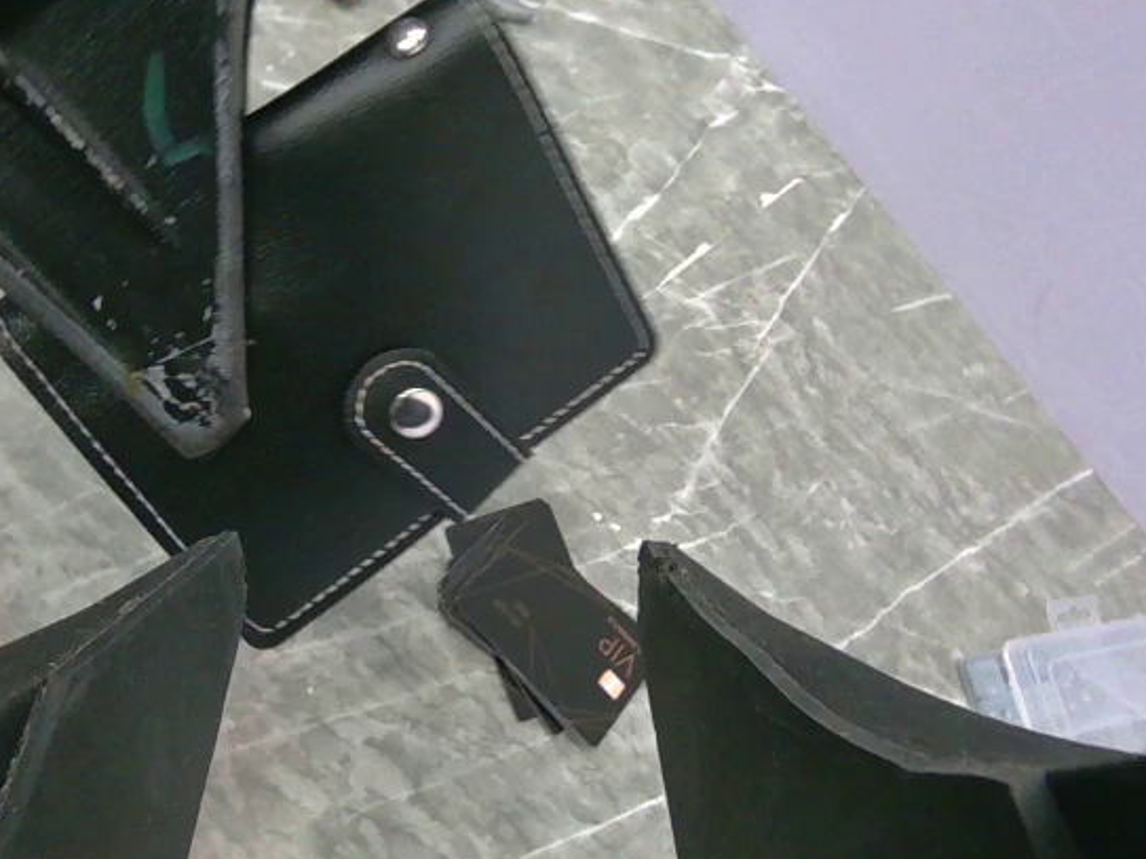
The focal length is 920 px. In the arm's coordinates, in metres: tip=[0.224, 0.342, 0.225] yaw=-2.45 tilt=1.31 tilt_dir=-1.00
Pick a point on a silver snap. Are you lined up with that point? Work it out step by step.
Silver snap: pixel (416, 410)
Going straight down, the gripper lands at: (225, 715)
Error right in the picture ≈ 0.001 m
Error up in the picture ≈ 0.033 m
Picture right, in the arm's axes = (cos(yaw), sin(yaw)) = (cos(-2.45), sin(-2.45)) = (-0.770, -0.638)
Picture up, in the arm's axes = (-sin(yaw), cos(yaw)) = (0.638, -0.770)
Move = error right × picture right + error up × picture up = 0.001 × (-0.770, -0.638) + 0.033 × (0.638, -0.770) = (0.020, -0.026) m
Goal = tip + move = (0.224, 0.342) + (0.020, -0.026) = (0.244, 0.316) m
Distance to move = √(0.020² + (-0.026)²) = 0.033 m
Lined up (within 0.02 m)? 0.033 ≥ 0.02, so no
